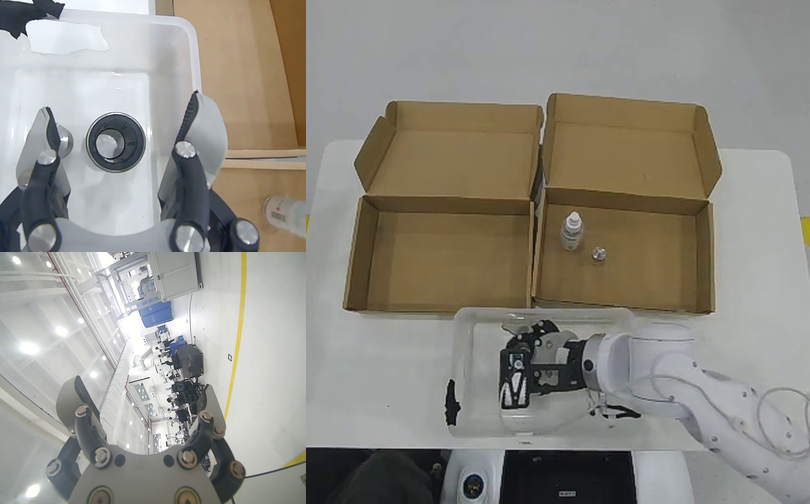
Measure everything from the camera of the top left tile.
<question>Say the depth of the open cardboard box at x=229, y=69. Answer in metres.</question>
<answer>Around 0.286 metres.</answer>
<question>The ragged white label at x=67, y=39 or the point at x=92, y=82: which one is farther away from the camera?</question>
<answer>The point at x=92, y=82 is further.</answer>
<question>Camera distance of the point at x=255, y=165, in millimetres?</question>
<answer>The point at x=255, y=165 sits about 201 millimetres away.</answer>
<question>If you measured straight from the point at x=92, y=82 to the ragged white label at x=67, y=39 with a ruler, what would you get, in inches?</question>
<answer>The distance is about 2.8 inches.</answer>
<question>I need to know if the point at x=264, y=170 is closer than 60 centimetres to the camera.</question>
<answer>yes</answer>
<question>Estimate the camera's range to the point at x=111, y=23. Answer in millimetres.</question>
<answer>The point at x=111, y=23 sits about 154 millimetres away.</answer>
